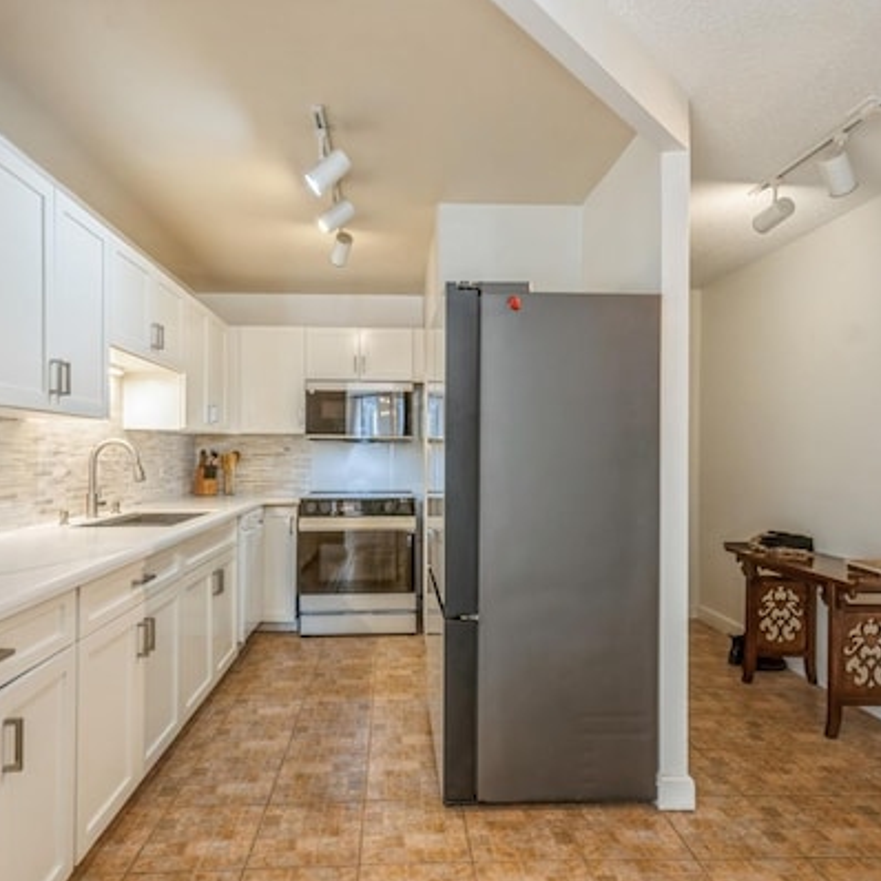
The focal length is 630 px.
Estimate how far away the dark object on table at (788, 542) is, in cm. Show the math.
Edge pixels: (755, 538), (814, 542)
Real span ≈ 31.2 cm
Span in pixels = sqrt((814 - 755)^2 + (542 - 538)^2) = 59 px
Distance from the camera = focal length * real span / span in pixels = 630 * 31.2 / 59 = 333.2 cm
